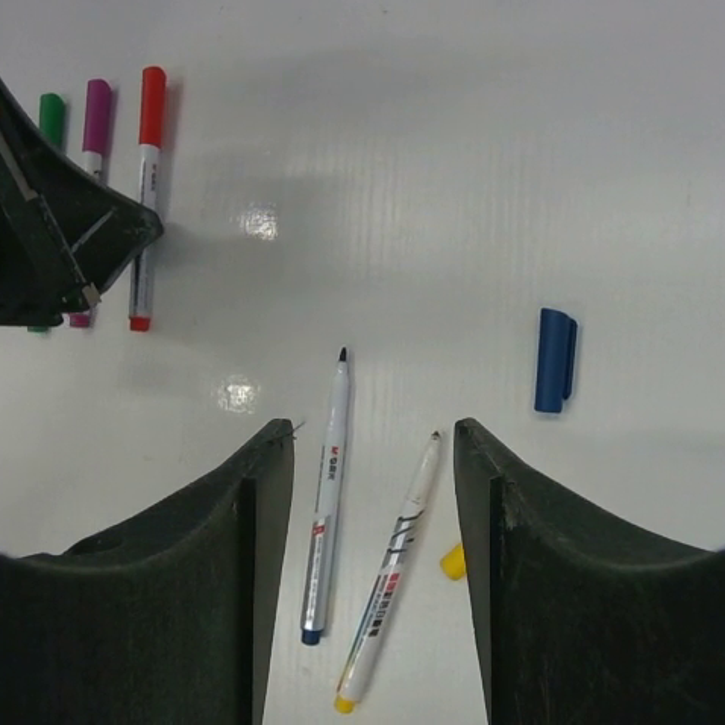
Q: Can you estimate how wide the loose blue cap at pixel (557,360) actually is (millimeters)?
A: 15
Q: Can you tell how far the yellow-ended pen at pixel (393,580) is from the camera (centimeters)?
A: 25.5
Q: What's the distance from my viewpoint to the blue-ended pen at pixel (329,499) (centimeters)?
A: 26.9
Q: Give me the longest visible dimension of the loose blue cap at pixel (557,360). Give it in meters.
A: 0.041
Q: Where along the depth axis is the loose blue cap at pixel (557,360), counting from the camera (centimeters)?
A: 23.7
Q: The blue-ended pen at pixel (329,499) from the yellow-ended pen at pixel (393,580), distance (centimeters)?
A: 4.5
